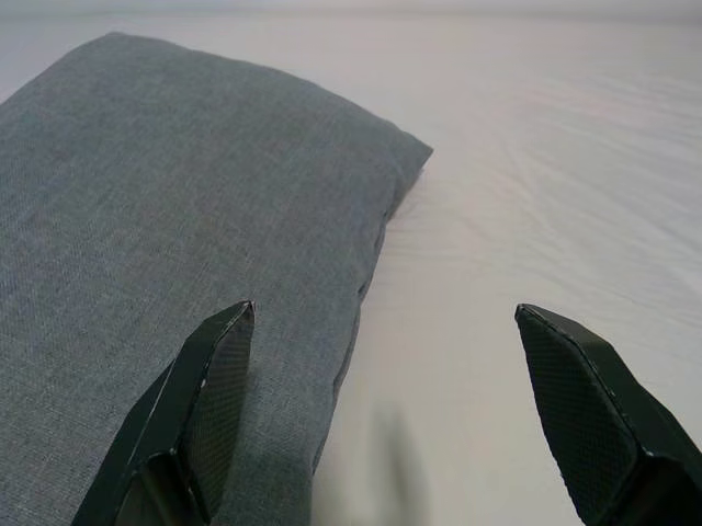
What's the camera depth reading for pixel (103,279), in inches? Number only. Answer: 7.3
Out of pixel (195,370) and pixel (357,414), which is closer in? Answer: pixel (195,370)
Can you see whether pixel (281,397) or pixel (309,236) is farther from the camera? Answer: pixel (309,236)
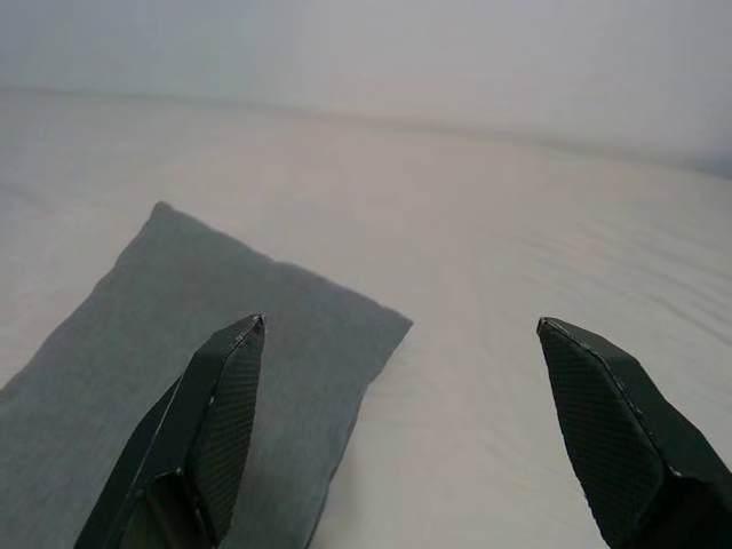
What's the camera depth reading for pixel (41,411), in inches? Number only. Answer: 11.7
Out of pixel (127,367) and pixel (542,342), which is closer in? Answer: pixel (542,342)
Can you see whether pixel (248,413) or pixel (286,418) is farther from the camera? Answer: pixel (286,418)
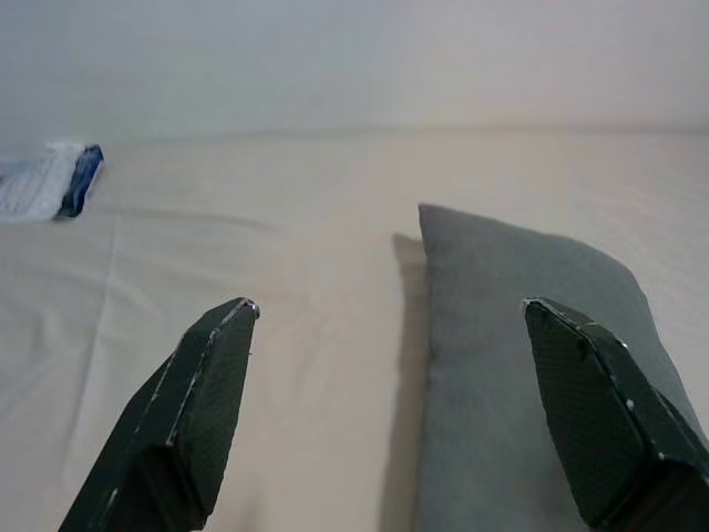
What's the camera depth reading for pixel (325,326), in inches? Number only. Answer: 20.8
Out of pixel (293,366) and pixel (318,276), which is closer in? Answer: pixel (293,366)
Can you see whether pixel (145,293) or pixel (451,484) is farther from the camera? Answer: pixel (145,293)
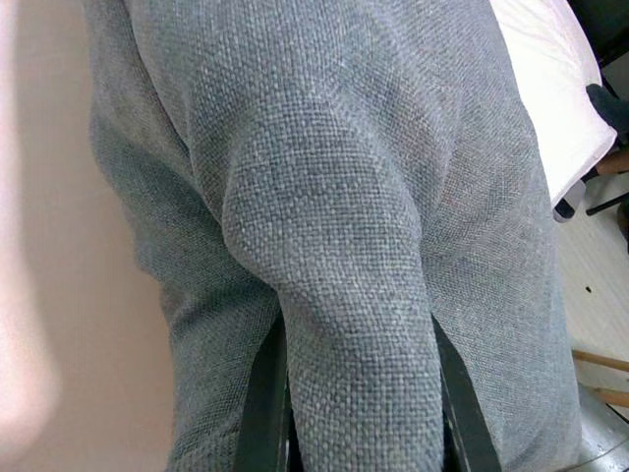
What's the camera depth reading for pixel (240,192), in inches? Number only. Answer: 2.6
Out of pixel (283,228) and pixel (125,166), which is closer in? Answer: pixel (283,228)
Can you see whether pixel (218,330) or pixel (319,99) is farther from the camera? Answer: pixel (218,330)
